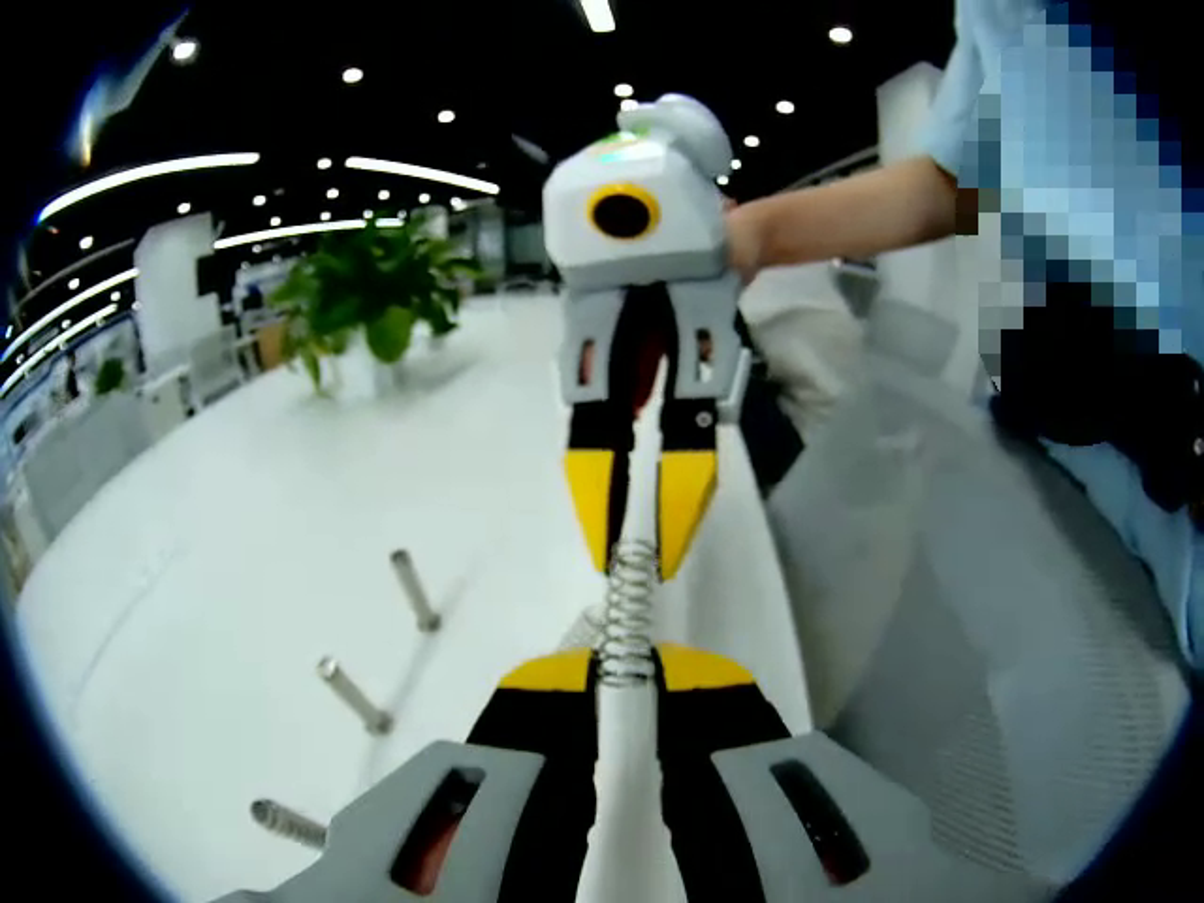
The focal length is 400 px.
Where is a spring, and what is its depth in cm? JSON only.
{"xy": [625, 653], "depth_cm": 11.0}
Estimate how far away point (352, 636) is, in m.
0.195
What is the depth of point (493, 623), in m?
0.219
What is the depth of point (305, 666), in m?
0.166
